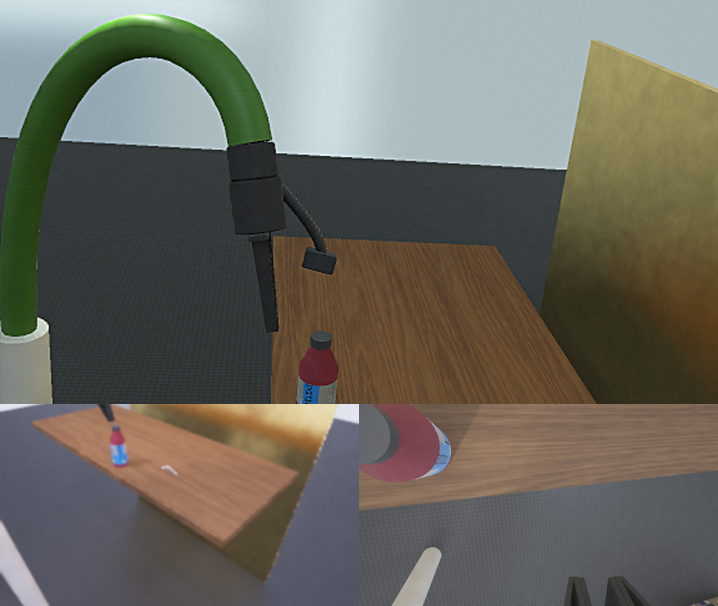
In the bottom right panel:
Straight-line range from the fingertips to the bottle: thirteen centimetres.
